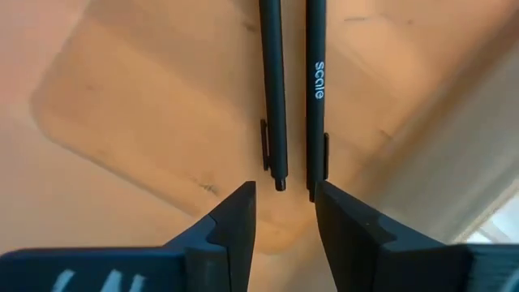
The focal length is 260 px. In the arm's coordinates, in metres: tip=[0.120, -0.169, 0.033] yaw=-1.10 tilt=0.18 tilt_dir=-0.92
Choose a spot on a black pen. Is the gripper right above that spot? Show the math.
Black pen: at (274, 126)
Going straight down, the gripper lands at: (269, 155)
Offset right in the picture ~ 0.002 m
Offset up in the picture ~ 0.018 m
Picture right, in the arm's axes = (cos(yaw), sin(yaw)) = (cos(-1.10), sin(-1.10)) = (0.454, -0.891)
Picture up, in the arm's axes = (-sin(yaw), cos(yaw)) = (0.891, 0.454)
Move = offset right * picture right + offset up * picture up = 0.002 * (0.454, -0.891) + 0.018 * (0.891, 0.454) = (0.017, 0.006) m
Target = tip + move = (0.120, -0.169) + (0.017, 0.006) = (0.137, -0.163) m
Distance to move = sqrt(0.017**2 + 0.006**2) = 0.018 m
Lined up (within 0.02 m)? 0.018 < 0.02, so yes
